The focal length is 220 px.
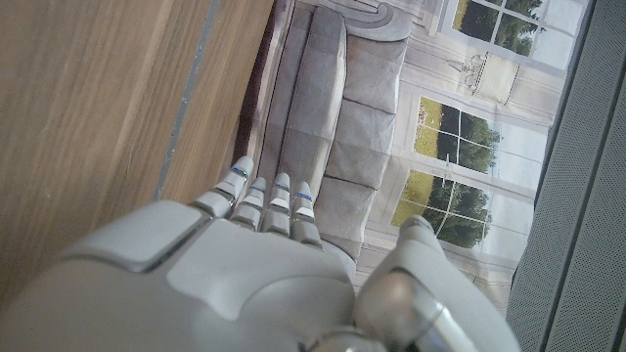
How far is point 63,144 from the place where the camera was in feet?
0.482

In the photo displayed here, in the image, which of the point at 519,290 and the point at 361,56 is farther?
the point at 519,290

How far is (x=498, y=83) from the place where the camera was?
2.058 ft

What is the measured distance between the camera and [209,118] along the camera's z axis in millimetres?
371

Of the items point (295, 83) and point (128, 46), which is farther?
point (295, 83)

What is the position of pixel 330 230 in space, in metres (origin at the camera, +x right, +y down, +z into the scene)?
(0.036, 0.116, 0.585)

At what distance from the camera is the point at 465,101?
2.026 feet

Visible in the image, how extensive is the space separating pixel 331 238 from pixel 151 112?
46.3 centimetres

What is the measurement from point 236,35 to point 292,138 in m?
0.228

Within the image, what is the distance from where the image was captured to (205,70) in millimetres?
311

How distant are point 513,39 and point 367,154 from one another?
527 mm

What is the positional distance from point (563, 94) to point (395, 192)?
590 mm

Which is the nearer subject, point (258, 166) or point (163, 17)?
point (163, 17)

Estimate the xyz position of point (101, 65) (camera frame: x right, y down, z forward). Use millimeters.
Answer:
(-156, -79, 157)

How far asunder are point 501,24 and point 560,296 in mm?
1265

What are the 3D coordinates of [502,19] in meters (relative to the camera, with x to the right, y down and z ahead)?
(0.516, -0.424, 0.605)

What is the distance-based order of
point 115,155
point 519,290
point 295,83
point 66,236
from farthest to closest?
point 519,290
point 295,83
point 115,155
point 66,236

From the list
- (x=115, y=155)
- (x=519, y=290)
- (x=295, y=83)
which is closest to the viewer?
(x=115, y=155)

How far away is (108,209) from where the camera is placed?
0.204 meters

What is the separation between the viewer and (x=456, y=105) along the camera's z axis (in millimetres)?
610

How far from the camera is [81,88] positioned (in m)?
0.148

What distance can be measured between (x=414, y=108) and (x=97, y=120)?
24.18 inches

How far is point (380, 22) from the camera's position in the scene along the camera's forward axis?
570mm
